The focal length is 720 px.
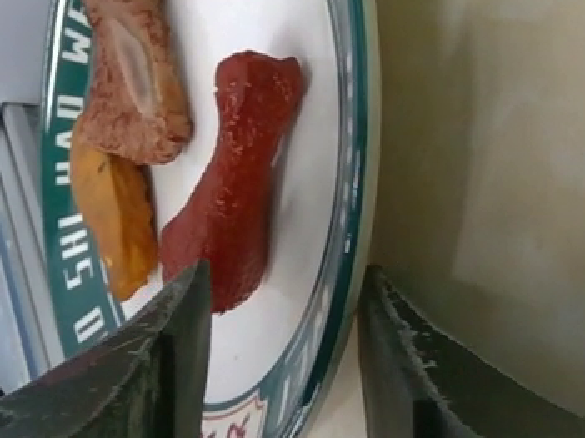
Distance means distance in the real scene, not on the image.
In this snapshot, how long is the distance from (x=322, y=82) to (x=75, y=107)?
5.78 inches

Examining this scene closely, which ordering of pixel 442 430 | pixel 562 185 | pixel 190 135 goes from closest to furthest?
pixel 442 430 → pixel 562 185 → pixel 190 135

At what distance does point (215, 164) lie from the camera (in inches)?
6.58

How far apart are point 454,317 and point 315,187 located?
0.042 m

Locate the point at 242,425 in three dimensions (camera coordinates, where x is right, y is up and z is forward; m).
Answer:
(-0.012, -0.049, 0.173)

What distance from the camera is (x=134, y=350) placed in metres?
0.097

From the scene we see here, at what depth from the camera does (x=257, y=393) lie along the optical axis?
17.3 cm

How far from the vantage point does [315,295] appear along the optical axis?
0.497 ft

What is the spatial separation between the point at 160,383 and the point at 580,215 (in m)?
0.068

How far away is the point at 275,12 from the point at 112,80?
7.5cm

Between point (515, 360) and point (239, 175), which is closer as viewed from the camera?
point (515, 360)

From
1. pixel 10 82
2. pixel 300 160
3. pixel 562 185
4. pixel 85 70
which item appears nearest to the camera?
pixel 562 185

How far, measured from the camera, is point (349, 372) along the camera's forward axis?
0.528 ft

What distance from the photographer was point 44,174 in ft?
0.919

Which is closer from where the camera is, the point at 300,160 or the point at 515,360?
the point at 515,360

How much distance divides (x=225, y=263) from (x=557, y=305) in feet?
0.258

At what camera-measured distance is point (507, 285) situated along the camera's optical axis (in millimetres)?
124

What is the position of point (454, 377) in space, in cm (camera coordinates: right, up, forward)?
(2.0, -1.9, 9.0)

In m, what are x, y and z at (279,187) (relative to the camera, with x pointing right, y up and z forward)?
(-0.003, 0.008, 0.169)

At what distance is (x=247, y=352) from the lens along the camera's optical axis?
0.181 m

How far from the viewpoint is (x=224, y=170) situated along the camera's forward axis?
16.5 cm

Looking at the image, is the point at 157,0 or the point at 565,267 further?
the point at 157,0

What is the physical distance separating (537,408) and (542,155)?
0.051 m
